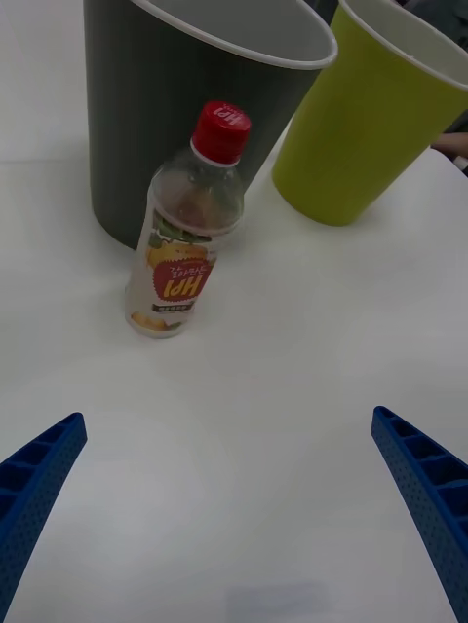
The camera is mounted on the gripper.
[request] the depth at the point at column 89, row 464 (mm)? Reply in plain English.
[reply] The point at column 89, row 464 is at a depth of 286 mm.
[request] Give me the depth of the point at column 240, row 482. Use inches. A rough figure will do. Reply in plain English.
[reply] Relative to the camera, the point at column 240, row 482 sits at a depth of 12 in.
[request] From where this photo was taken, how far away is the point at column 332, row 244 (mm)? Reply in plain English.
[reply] The point at column 332, row 244 sits 543 mm from the camera.
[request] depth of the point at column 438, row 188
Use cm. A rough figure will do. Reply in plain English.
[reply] From the lens, the point at column 438, row 188 is about 78 cm away.
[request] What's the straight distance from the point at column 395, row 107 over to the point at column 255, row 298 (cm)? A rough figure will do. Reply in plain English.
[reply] The straight-line distance between the point at column 395, row 107 and the point at column 255, row 298 is 26 cm.
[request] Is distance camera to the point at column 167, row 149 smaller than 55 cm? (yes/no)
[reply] Yes
